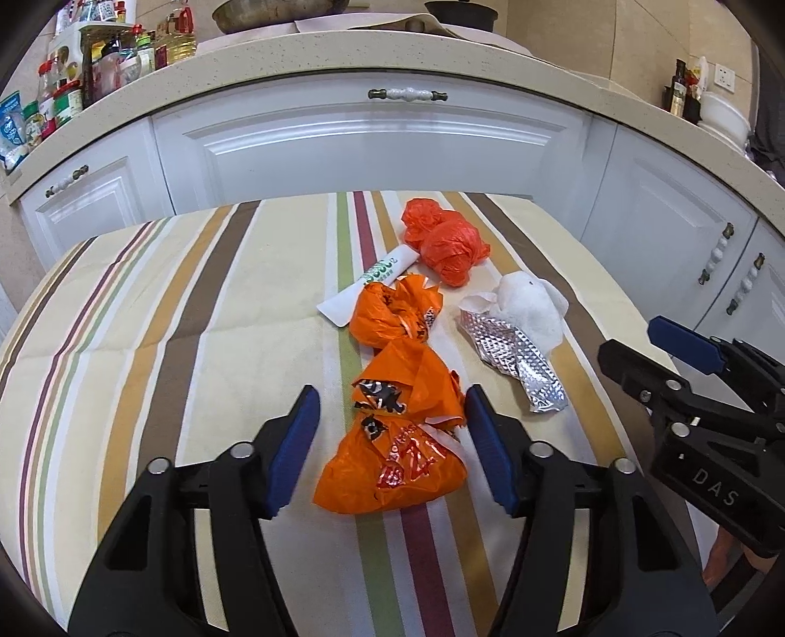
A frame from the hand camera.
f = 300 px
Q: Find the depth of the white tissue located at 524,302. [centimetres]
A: About 16.7 cm from the camera.
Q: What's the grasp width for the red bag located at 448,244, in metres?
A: 0.043 m
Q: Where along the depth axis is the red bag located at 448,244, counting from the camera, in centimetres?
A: 19.5 cm, roughly.
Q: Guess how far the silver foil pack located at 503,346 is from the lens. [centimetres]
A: 16.4 cm.
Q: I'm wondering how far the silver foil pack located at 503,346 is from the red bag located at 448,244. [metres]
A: I'd say 0.077 m.
